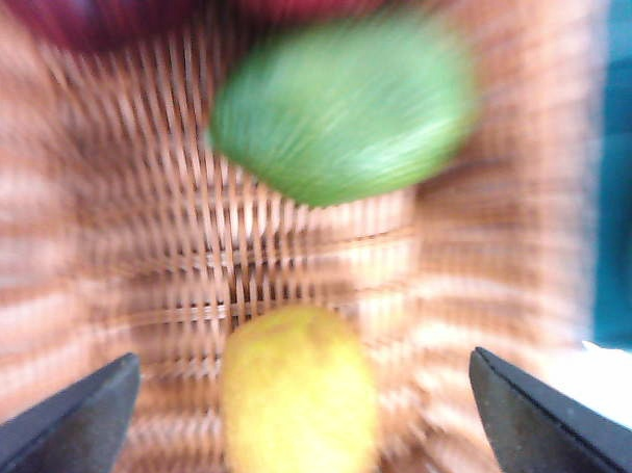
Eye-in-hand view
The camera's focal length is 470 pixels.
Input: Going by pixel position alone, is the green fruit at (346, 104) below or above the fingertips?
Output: above
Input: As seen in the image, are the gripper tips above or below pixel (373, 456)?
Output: above
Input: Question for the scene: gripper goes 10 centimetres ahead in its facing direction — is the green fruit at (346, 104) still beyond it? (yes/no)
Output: no
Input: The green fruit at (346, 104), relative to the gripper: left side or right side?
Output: right
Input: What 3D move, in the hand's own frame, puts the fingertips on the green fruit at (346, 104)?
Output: 1.2 centimetres right / 6.1 centimetres up / 5.5 centimetres forward
